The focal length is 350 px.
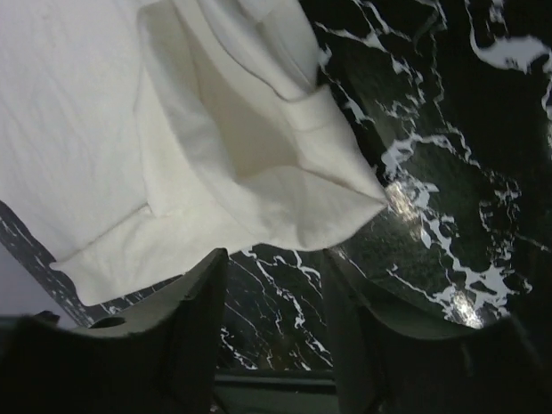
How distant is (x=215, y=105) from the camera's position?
0.277 meters

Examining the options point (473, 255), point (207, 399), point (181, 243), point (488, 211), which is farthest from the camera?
point (181, 243)

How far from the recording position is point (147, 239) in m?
0.428

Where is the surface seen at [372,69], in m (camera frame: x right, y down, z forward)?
(0.058, -0.083, 0.209)

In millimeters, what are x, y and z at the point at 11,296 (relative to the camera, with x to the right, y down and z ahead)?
(-569, 191, 739)

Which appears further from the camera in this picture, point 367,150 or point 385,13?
point 367,150

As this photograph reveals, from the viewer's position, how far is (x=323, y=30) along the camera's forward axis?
0.689 feet

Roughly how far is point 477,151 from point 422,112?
0.040m

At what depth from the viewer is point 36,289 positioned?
774 millimetres

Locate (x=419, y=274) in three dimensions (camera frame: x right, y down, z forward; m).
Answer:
(0.113, 0.053, 0.272)

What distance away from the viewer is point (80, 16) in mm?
294

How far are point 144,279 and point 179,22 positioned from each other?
1.143ft

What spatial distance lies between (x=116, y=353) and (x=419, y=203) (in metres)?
0.229

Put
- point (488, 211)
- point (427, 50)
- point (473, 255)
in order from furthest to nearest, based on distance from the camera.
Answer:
point (473, 255) > point (488, 211) > point (427, 50)

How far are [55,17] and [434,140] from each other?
1.094 feet

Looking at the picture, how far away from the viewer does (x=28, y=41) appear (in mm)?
343

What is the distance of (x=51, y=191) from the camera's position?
495 mm

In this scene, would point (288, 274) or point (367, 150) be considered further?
point (288, 274)

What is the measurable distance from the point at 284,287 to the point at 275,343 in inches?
4.30

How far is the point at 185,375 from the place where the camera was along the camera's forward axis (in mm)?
82

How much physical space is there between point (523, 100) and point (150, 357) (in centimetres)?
21.0

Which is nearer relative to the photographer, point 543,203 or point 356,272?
point 356,272

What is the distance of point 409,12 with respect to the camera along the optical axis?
18.5 centimetres
